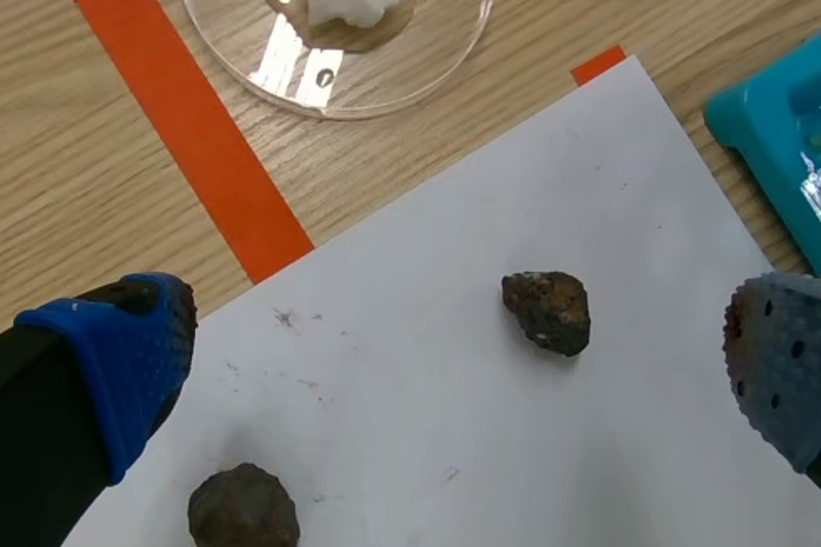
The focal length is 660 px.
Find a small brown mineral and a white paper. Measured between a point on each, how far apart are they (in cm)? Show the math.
Small brown mineral: at (242, 514), depth ≈ 15.8 cm
White paper: at (531, 522), depth ≈ 18.6 cm
Difference across the image ≈ 7.6 cm
Depth difference = 18.6 − 15.8 = 2.8 cm
Straight-line distance = √(difference across the image² + depth difference²) = √(7.6² + 2.8²) = 8.1 cm
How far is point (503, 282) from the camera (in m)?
0.188
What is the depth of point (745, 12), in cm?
21.4
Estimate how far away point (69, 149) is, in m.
0.180
